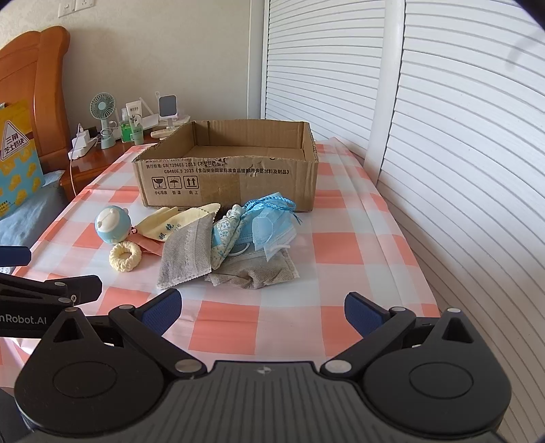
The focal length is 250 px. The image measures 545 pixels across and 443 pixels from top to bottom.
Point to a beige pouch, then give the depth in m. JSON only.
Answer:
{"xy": [258, 269], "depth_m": 0.244}

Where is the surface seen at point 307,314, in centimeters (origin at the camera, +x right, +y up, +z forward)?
(4.0, -7.3, 22.1)

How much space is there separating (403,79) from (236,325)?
0.465 meters

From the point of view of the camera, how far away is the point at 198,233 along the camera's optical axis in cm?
25.8

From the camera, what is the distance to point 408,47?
0.296 metres

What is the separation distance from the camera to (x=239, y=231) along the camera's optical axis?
267 mm

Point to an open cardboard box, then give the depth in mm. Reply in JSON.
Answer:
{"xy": [235, 180], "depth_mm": 321}

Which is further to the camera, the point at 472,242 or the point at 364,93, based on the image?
the point at 364,93

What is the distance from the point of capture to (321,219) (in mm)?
337

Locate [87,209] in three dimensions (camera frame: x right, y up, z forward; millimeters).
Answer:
(-303, 42, 362)

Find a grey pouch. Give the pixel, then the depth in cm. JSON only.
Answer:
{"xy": [185, 253], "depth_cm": 24.5}

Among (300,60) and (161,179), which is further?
(300,60)

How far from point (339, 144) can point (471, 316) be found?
19.42 inches

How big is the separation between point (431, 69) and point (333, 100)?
0.351 m

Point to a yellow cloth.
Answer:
(177, 224)

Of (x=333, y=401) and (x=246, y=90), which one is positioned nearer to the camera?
(x=333, y=401)

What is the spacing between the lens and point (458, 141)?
0.280 meters

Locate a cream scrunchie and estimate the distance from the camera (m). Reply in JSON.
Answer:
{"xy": [125, 256], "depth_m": 0.279}

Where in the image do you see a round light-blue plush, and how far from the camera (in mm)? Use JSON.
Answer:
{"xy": [111, 224], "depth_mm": 259}

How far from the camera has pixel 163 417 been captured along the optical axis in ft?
0.124

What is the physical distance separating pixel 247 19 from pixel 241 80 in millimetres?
312

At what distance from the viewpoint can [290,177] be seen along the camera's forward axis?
31.3 cm

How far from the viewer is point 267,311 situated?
22.6cm
